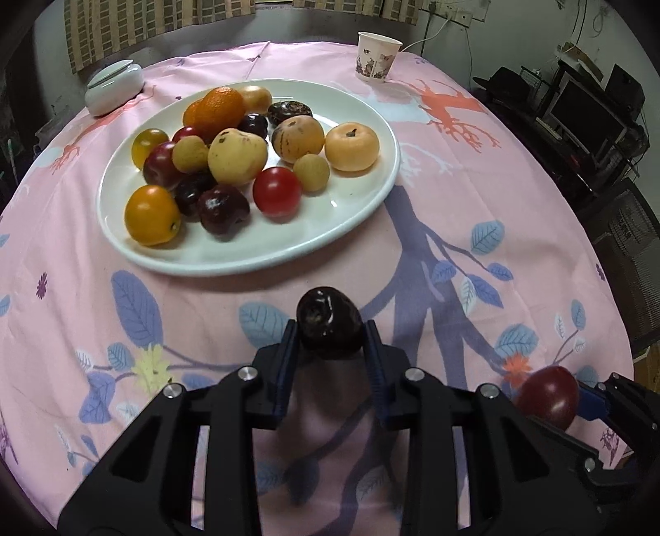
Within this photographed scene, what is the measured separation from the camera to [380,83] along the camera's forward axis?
1.079ft

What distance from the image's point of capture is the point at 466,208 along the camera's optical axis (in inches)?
7.53

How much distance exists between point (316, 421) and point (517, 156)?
37.0 centimetres

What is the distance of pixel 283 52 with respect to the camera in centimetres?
39.8

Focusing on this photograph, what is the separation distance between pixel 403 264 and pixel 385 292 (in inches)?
0.95

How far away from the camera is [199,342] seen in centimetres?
12.3

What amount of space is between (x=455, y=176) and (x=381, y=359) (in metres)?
0.198

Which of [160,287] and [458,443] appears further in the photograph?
[160,287]

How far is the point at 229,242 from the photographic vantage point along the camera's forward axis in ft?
0.496

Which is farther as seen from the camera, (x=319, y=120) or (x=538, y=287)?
(x=319, y=120)

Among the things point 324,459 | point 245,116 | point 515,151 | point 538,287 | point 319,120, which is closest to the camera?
point 324,459

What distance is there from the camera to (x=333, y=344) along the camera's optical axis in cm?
10.7

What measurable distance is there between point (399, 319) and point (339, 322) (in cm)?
4.9

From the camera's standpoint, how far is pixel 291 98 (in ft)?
0.784

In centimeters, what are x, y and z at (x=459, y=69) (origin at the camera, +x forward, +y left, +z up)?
(83.5, -62.7, 93.0)

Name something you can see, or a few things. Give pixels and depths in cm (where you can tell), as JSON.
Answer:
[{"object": "white oval plate", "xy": [363, 206], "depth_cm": 14.0}, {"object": "paper cup", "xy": [378, 58], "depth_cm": 29.5}, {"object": "white lidded bowl", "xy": [114, 87]}, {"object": "dark wrinkled fruit", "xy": [328, 322], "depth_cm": 10.8}, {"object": "round dark red plum", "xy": [549, 396]}]

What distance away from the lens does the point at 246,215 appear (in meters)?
0.149

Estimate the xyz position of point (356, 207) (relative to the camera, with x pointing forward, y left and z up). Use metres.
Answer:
(0.155, -0.017, 0.034)
